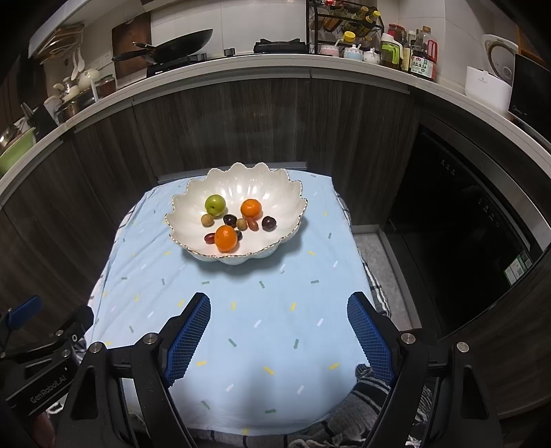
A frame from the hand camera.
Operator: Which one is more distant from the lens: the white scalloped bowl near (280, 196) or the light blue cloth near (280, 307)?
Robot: The white scalloped bowl.
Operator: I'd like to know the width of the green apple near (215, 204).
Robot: ~4.7 cm.
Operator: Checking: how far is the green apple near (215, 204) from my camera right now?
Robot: ~44.0 cm.
